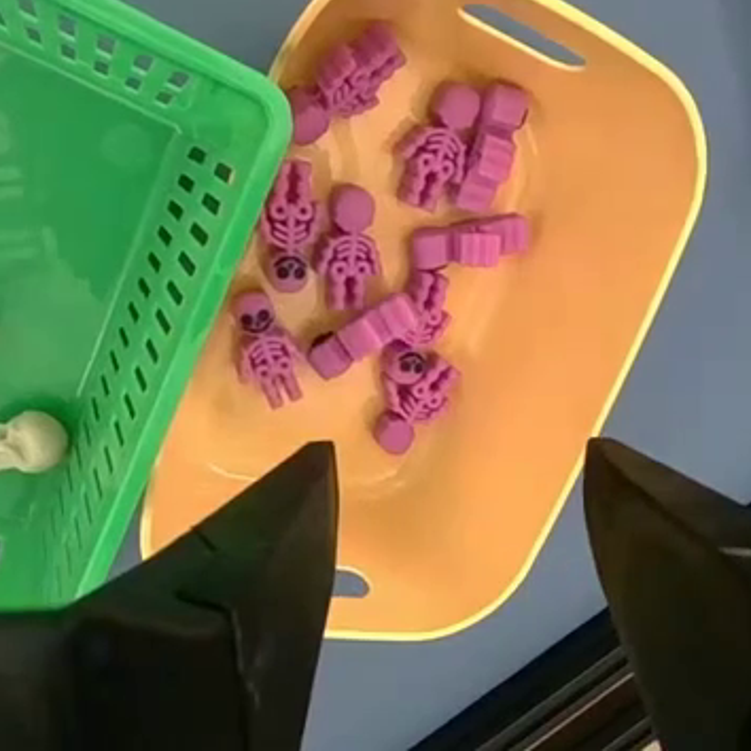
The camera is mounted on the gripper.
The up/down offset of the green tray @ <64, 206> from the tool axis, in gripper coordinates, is 3 cm up.
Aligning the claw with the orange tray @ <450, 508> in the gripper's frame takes 1 cm to the right and 6 cm down.
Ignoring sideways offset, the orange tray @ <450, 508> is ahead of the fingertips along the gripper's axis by 9 cm.
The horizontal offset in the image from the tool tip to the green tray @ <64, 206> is 9 cm to the left.
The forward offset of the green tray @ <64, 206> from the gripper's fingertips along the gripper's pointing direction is 8 cm.
